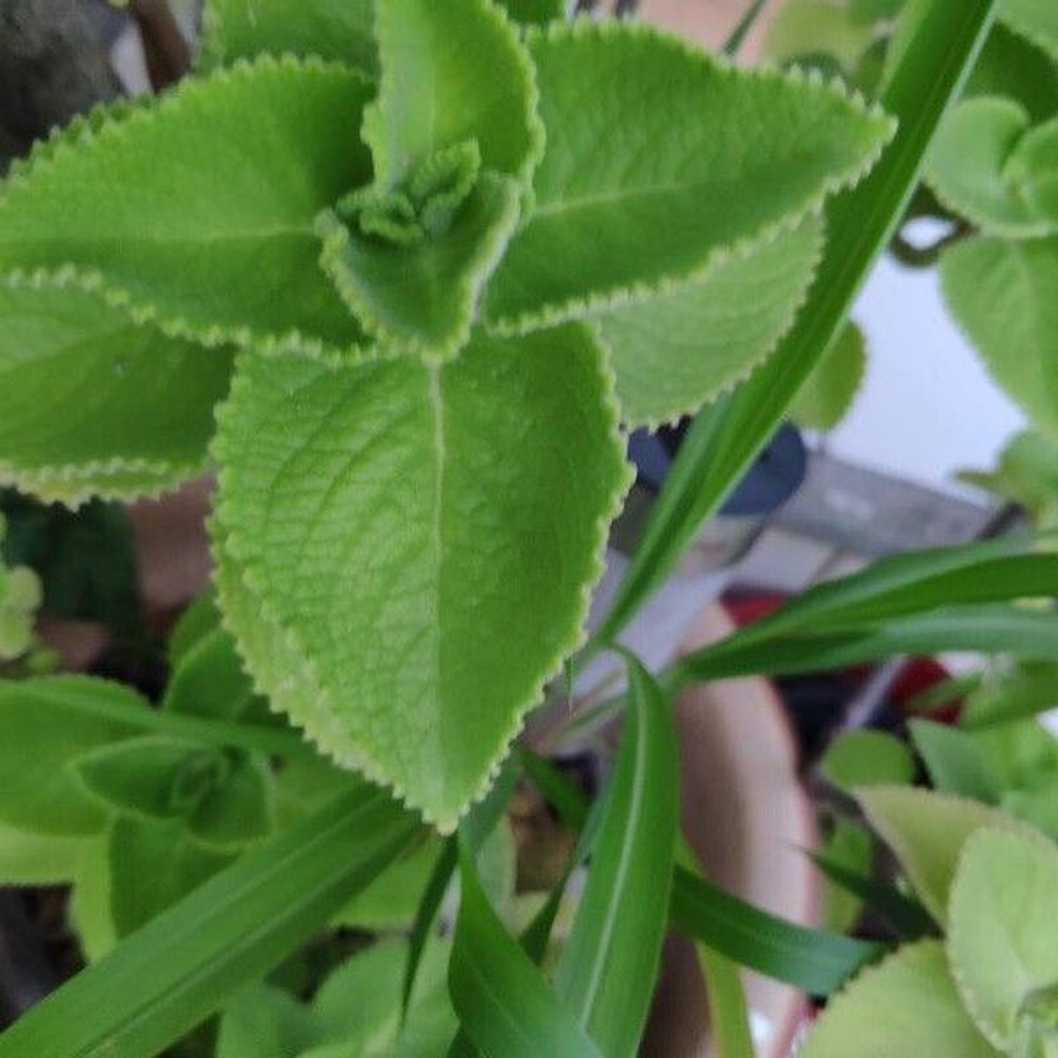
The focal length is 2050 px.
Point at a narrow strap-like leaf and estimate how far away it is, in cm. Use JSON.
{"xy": [626, 882], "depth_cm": 40.0}
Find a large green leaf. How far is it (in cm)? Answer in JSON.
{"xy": [413, 545], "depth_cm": 33.3}
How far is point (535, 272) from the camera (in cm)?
33.6
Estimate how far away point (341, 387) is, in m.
0.340
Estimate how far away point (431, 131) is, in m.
0.333
